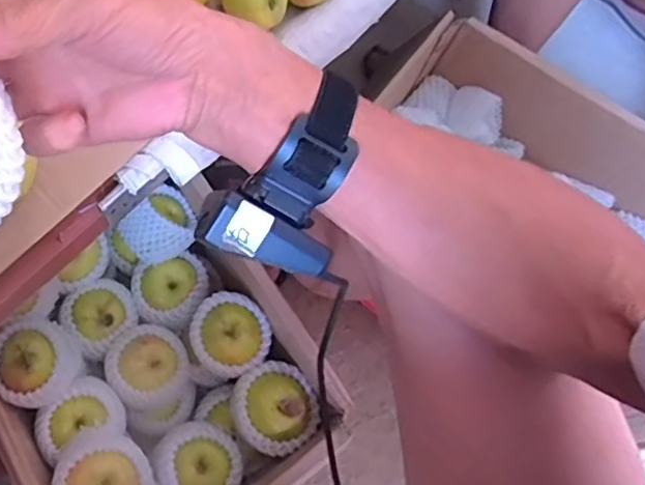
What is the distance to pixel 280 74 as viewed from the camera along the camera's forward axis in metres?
0.31

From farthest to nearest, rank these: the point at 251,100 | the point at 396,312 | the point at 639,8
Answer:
the point at 639,8, the point at 396,312, the point at 251,100

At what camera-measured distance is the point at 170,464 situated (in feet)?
1.94

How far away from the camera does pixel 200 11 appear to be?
28.3cm

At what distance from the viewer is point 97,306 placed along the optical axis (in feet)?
2.02

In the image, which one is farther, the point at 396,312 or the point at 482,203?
the point at 396,312

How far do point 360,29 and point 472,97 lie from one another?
30.9 cm

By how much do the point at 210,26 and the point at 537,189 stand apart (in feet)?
0.58

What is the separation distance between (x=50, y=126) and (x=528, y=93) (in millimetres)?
627

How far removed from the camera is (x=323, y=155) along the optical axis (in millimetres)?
307

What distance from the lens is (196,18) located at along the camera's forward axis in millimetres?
280

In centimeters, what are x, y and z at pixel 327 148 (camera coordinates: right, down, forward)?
(0.1, -4.6, 30.7)

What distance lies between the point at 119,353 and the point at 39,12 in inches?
16.89

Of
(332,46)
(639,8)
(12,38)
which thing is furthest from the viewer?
(639,8)

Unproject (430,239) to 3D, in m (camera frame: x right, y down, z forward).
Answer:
(0.049, -0.003, 0.330)

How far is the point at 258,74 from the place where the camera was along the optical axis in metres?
0.30

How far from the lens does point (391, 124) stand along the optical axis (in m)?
0.33

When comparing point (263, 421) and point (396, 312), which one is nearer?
point (396, 312)

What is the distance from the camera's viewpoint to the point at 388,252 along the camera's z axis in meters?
0.34

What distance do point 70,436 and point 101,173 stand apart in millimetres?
271

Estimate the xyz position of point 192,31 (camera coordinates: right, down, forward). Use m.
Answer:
(-0.059, -0.096, 0.273)

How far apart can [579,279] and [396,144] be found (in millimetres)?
104

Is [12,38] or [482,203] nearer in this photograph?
[12,38]
